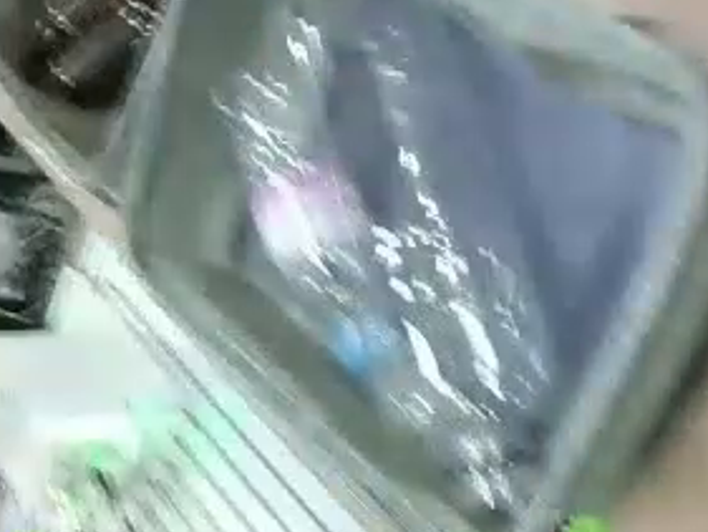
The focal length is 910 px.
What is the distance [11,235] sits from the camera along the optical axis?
2323mm

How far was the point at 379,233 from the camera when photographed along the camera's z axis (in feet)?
1.589

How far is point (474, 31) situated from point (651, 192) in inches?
4.98

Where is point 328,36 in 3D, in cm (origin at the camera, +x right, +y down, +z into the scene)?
(-1.3, -12.8, 49.8)

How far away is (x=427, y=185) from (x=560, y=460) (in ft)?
0.634

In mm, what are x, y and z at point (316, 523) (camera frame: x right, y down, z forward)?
(-28, 203, 696)

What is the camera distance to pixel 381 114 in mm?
486

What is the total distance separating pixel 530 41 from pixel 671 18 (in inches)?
3.87

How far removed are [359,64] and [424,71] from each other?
0.157ft

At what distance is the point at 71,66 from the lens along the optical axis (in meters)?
0.655

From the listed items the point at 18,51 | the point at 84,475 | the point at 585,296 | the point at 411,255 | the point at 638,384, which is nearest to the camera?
the point at 638,384

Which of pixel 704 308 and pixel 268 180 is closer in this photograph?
pixel 704 308

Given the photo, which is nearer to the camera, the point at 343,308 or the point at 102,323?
the point at 343,308

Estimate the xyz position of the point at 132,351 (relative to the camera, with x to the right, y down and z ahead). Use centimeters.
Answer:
(-21.2, 8.2, 85.1)

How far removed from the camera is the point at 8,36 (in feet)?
2.332

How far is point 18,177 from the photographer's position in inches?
94.19

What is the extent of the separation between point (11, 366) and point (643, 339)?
2.102 feet

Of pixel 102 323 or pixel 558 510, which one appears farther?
pixel 102 323

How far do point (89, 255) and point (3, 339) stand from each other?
0.571 ft

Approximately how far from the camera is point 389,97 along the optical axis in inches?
19.02

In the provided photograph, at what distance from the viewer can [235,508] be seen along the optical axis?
76.1 centimetres

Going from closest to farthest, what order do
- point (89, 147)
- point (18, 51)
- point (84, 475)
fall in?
point (89, 147)
point (18, 51)
point (84, 475)

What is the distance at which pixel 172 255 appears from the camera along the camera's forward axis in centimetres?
50.7
